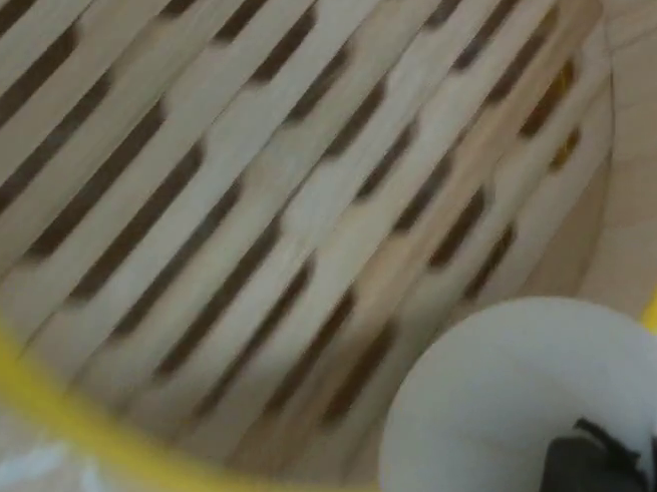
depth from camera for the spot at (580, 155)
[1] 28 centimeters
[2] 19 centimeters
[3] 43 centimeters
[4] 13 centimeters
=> 1
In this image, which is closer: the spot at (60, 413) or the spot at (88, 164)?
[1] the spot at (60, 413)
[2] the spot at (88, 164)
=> 1
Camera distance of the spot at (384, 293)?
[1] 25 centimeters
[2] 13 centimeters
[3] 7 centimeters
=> 1
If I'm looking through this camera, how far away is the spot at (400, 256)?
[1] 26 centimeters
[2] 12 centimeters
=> 1
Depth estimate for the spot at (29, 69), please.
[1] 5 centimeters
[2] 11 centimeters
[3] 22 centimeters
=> 3
